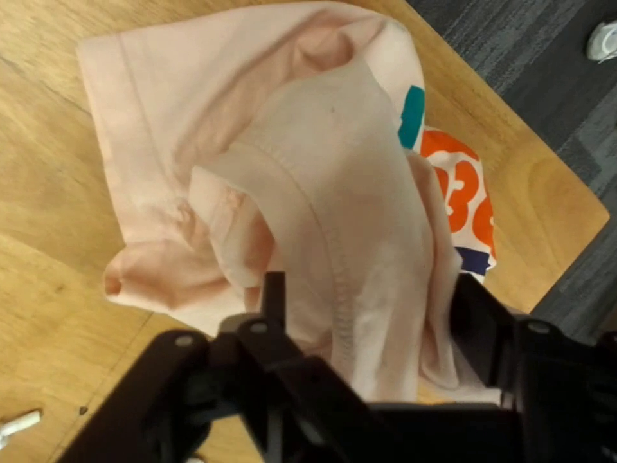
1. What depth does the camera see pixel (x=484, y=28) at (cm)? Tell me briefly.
Roughly 114.4cm.
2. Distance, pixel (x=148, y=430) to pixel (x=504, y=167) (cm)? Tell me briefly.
Around 27.4cm.
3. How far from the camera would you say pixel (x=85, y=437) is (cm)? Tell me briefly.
Around 8.3cm.
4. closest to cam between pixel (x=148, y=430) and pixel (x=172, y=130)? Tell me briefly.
It's pixel (x=148, y=430).
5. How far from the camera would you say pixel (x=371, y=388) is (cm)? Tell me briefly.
Roughly 15.5cm.
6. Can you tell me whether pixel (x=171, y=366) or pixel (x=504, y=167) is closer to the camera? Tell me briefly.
pixel (x=171, y=366)
